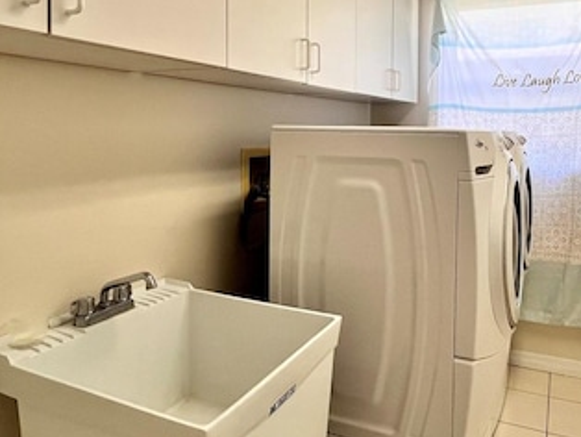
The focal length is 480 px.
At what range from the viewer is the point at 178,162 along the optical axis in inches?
64.9

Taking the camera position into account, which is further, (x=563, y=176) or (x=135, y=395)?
(x=563, y=176)

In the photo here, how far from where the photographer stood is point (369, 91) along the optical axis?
2.15 m

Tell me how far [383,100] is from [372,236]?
57.6 inches

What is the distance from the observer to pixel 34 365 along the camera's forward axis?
1174mm

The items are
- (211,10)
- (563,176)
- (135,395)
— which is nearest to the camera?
(211,10)

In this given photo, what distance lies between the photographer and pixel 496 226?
4.70 feet

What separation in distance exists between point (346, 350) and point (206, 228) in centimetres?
64

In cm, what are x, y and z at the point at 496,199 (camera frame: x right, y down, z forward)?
(65, -6, 141)

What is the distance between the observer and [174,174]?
1640mm

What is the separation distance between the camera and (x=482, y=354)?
4.53 feet

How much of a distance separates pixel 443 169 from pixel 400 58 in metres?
1.40

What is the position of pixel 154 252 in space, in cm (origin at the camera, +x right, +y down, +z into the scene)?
(-40, 9, 161)

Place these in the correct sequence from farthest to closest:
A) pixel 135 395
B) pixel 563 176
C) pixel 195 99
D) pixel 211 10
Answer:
pixel 563 176 → pixel 195 99 → pixel 135 395 → pixel 211 10

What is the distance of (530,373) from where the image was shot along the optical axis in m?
2.72

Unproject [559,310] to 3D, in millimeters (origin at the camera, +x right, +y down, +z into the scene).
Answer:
(1506, 502, 2547)

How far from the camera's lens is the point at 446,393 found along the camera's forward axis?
142 cm

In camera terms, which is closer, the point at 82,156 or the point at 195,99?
the point at 82,156

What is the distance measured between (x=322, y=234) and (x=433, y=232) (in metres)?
0.36

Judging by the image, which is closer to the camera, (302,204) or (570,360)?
(302,204)

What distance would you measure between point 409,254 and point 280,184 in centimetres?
49

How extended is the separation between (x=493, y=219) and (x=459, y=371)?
44cm

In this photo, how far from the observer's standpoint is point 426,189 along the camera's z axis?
1.33 m
